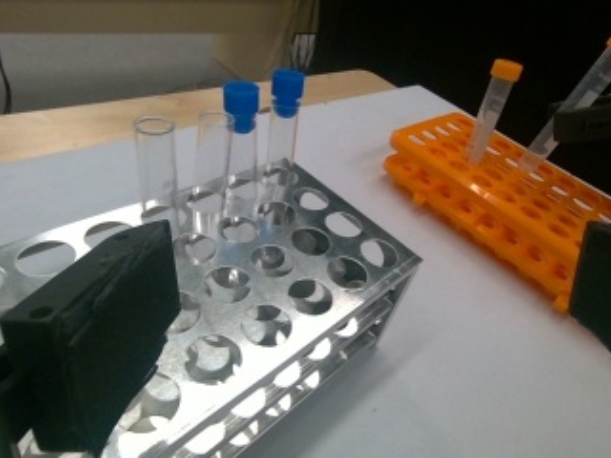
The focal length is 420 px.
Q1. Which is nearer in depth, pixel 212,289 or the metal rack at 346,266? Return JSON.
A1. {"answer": "pixel 212,289"}

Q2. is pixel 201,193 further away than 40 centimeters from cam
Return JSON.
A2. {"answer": false}

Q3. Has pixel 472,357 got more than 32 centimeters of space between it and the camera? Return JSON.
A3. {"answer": false}

